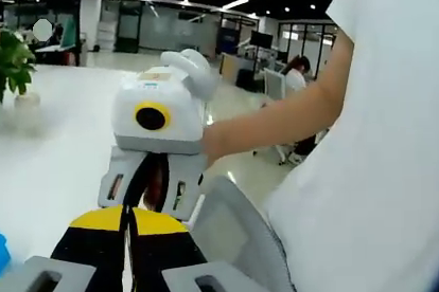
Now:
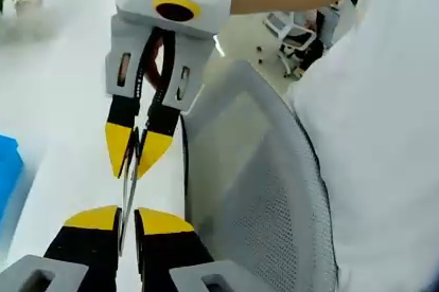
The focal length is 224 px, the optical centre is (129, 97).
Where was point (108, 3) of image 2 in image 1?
[105, 101]
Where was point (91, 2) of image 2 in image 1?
[88, 102]
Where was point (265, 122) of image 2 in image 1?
[242, 234]
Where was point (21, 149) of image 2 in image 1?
[9, 245]
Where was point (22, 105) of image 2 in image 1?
[13, 201]
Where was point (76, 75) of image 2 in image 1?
[67, 180]
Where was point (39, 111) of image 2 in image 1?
[29, 210]
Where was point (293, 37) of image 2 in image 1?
hidden
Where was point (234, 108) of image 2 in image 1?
[214, 221]
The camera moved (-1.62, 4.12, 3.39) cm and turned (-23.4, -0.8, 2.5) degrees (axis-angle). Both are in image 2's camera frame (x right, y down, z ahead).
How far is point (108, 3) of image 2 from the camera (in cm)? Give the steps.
Same point in image 1: (105, 101)
Lens distortion: too large to triangulate
Depth ≈ 89.2 cm
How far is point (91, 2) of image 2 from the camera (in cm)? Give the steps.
Same point in image 1: (88, 102)
Lens distortion: too large to triangulate
Depth ≈ 89.9 cm
